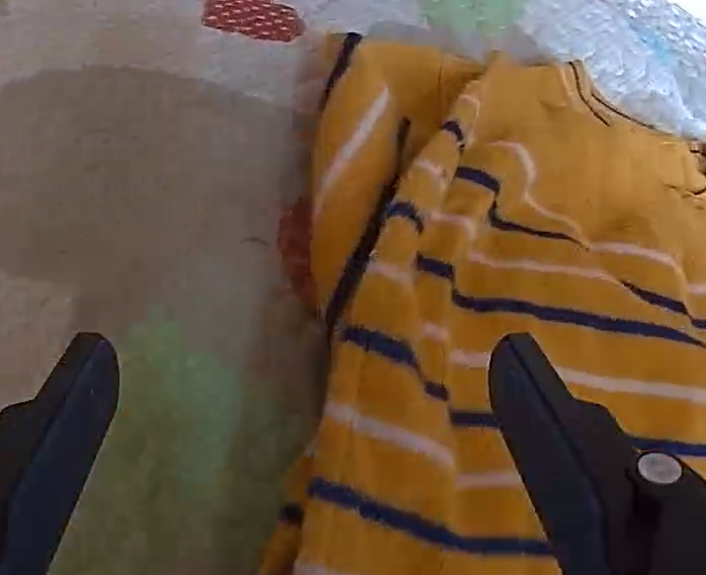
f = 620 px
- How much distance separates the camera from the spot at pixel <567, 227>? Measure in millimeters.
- Around 244 millimeters.
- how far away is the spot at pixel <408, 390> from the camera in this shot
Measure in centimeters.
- Around 16.4 centimeters.
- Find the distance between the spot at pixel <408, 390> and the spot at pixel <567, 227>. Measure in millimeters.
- Around 119 millimeters.
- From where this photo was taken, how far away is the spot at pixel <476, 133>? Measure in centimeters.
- Around 21.6 centimeters.
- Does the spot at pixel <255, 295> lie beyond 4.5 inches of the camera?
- Yes.
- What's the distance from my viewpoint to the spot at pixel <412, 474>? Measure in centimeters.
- Around 15.8 centimeters.
